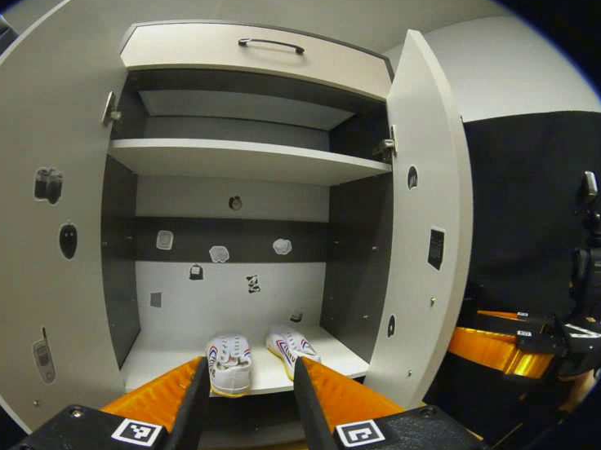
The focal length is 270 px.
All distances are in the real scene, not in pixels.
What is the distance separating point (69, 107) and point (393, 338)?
1.800 ft

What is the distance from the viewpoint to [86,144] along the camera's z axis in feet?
0.684

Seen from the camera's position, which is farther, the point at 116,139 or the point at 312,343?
the point at 312,343

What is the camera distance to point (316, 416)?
0.075 metres

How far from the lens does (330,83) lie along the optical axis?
0.404 metres

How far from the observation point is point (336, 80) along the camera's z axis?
40.3cm

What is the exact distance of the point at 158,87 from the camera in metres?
0.370

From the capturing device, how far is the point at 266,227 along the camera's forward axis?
617 mm

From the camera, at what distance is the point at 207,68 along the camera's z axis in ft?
1.099

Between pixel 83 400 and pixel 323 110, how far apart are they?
2.257ft

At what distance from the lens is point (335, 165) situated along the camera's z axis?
1.464 feet

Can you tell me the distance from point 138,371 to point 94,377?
0.580 feet

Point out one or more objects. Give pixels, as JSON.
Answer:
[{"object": "dark handle", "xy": [268, 41]}]

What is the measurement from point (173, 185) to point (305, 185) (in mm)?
315

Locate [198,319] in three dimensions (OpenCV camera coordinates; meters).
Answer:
(-0.243, 0.264, 0.562)

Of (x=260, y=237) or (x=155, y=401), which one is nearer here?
(x=155, y=401)

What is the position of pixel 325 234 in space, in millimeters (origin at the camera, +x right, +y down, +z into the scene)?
(64, 27, 666)

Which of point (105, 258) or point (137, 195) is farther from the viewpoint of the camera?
point (137, 195)
